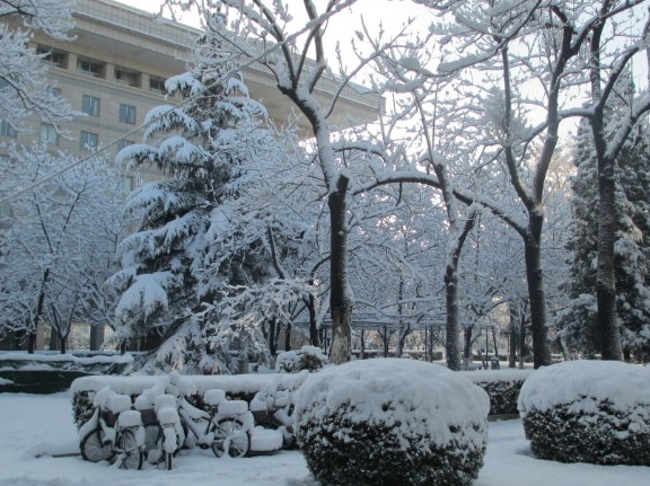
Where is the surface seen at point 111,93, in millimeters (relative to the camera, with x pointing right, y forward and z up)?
(-17296, 53002, 12133)

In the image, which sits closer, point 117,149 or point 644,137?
point 644,137

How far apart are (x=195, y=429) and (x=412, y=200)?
1377cm

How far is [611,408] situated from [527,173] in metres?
25.5

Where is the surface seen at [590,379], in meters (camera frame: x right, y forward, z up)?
(3.57, 8.75, -1.84)

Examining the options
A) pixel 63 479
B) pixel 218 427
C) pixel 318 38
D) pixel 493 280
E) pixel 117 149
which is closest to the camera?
pixel 63 479

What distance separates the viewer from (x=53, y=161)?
30.8 metres

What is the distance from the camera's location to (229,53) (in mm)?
16071

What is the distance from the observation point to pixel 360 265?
23.2 metres

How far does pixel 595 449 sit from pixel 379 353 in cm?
3239

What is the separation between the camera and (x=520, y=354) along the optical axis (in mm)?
36353

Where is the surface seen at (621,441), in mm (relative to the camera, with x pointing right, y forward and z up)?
(3828, 8401, -2567)

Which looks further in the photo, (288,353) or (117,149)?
(117,149)

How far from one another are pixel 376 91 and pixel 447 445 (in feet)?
41.7

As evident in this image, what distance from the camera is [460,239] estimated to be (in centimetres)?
1654

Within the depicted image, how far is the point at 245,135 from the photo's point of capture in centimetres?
2331

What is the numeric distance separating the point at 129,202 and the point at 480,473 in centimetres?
1906

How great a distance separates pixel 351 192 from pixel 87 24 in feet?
134

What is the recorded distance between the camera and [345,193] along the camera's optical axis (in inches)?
583

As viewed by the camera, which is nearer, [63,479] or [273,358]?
[63,479]

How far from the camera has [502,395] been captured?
51.7 feet

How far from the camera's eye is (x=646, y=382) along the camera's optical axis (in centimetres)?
863

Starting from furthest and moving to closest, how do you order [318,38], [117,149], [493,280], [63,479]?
[117,149] > [493,280] > [318,38] > [63,479]
